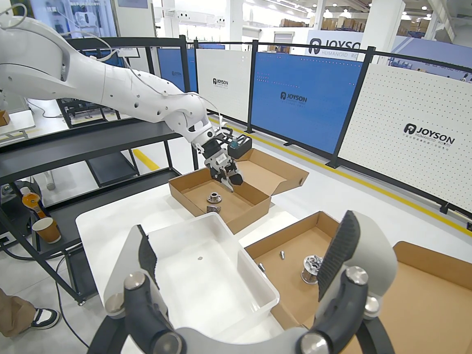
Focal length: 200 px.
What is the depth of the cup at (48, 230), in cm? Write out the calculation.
Real size: about 10.8 cm
Opposite edges: (38, 220), (58, 240)
Apparent size = sqrt((58 - 38)^2 + (240 - 220)^2) = 28 px
Distance from the camera = focal length * real size / apparent size = 200 * 10.8 / 28 = 77.1 cm
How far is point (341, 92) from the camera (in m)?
1.81
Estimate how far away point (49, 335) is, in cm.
79.1
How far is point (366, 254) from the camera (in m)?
0.08
